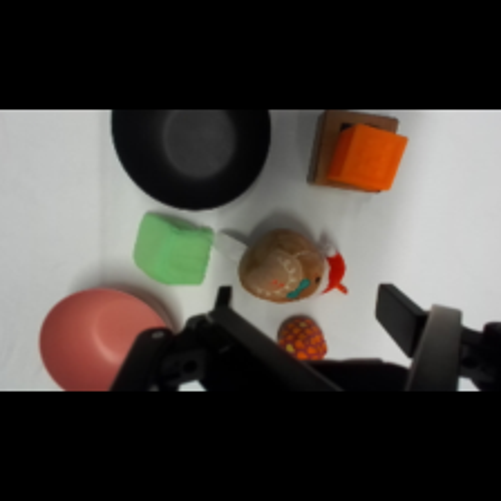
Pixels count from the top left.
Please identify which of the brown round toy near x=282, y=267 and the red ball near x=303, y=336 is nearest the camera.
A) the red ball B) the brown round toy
B
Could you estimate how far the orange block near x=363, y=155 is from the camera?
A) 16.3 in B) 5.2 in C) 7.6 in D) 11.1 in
D
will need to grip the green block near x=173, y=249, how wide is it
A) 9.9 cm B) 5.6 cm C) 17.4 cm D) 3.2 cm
A
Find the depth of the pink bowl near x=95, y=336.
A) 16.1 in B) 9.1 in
A
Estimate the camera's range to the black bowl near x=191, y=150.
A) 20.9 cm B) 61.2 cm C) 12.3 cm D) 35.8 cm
D
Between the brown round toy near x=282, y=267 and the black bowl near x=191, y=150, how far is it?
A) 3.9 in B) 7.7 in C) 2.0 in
B
